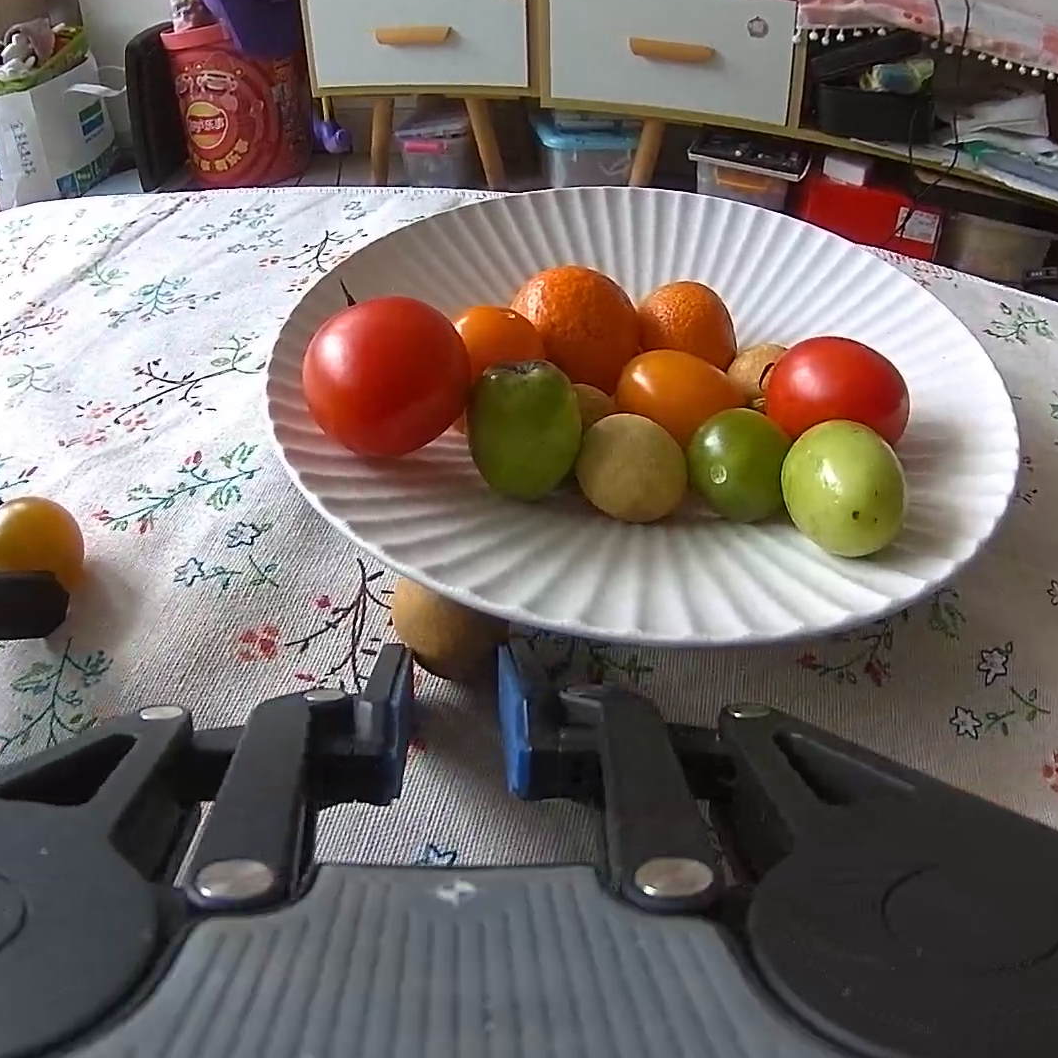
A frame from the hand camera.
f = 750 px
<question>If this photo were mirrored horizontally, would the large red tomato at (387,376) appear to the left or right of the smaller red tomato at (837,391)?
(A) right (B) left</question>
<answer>(A)</answer>
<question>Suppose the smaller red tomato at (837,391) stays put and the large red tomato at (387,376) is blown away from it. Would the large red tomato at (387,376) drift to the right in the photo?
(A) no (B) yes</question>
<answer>(A)</answer>
